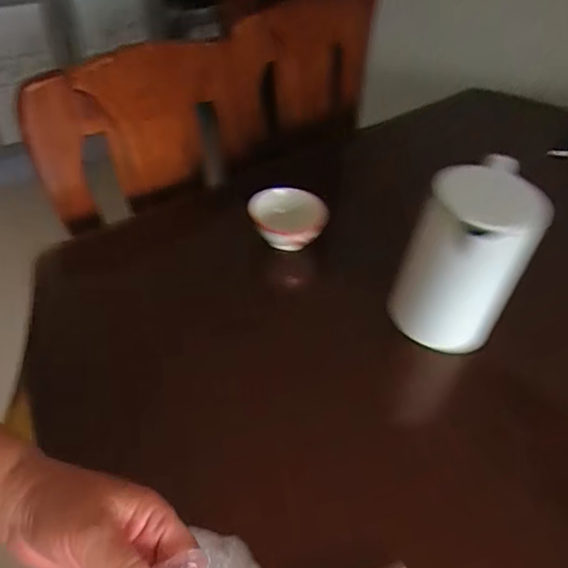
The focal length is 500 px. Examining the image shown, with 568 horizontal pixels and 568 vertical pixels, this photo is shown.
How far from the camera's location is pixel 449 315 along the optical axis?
69.3 cm

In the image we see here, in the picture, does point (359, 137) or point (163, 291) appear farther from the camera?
point (359, 137)

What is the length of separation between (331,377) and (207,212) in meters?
0.42

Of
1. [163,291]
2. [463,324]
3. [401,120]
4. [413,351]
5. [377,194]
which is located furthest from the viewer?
[377,194]

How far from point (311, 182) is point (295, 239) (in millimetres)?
542

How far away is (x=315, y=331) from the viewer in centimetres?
95.7

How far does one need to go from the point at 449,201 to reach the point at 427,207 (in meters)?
0.04

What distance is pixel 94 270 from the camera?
3.402ft

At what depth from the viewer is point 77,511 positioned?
0.867 ft

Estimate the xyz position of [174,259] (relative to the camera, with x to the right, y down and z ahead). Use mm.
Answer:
(-242, -55, 1108)

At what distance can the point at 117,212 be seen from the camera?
1.05 m

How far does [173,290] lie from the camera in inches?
44.47

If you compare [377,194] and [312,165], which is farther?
[377,194]

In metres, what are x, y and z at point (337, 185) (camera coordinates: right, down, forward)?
(0.147, -0.273, 1.394)

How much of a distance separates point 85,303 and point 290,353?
0.47 metres

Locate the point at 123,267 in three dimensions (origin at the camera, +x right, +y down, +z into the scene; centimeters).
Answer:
(-32.9, -3.3, 102.7)

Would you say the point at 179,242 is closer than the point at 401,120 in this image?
Yes

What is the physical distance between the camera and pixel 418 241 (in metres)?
0.66

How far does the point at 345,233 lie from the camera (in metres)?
1.55

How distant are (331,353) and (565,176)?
74.2cm

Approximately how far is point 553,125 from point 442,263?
2.489 ft

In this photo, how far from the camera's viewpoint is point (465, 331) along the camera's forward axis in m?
0.70

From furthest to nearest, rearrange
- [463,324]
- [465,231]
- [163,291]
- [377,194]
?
[377,194], [163,291], [463,324], [465,231]
